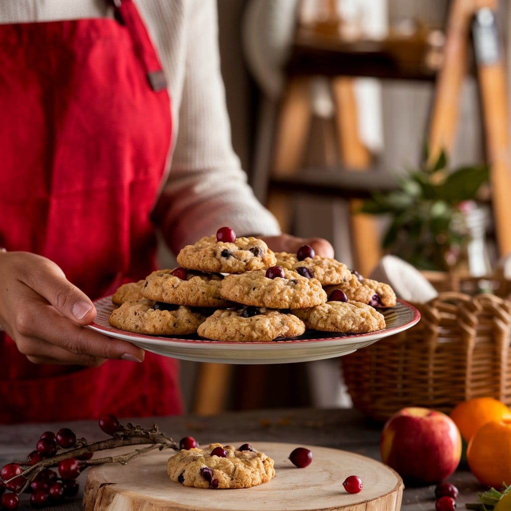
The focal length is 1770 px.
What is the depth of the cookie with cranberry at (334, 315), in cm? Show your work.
Endpoints: (295, 315), (383, 315)
Physical size ≈ 7.1 cm
Apparent size = 383 - 295 = 88 px
Distance = focal length * physical size / apparent size = 1770 * 7.1 / 88 = 142.8 cm
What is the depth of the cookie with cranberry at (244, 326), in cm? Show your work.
Endpoints: (199, 326), (305, 325)
Physical size ≈ 8.4 cm
Apparent size = sqrt((305 - 199)^2 + (326 - 325)^2) = 106 px
Distance = focal length * physical size / apparent size = 1770 * 8.4 / 106 = 140.3 cm
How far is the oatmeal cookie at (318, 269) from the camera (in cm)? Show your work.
Endpoints: (276, 261), (351, 276)
Physical size ≈ 6.4 cm
Apparent size = sqrt((351 - 276)^2 + (276 - 261)^2) = 76 px
Distance = focal length * physical size / apparent size = 1770 * 6.4 / 76 = 149.1 cm
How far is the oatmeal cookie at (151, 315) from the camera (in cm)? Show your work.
Endpoints: (112, 310), (198, 327)
Physical size ≈ 7.1 cm
Apparent size = sqrt((198 - 112)^2 + (327 - 310)^2) = 88 px
Distance = focal length * physical size / apparent size = 1770 * 7.1 / 88 = 142.8 cm
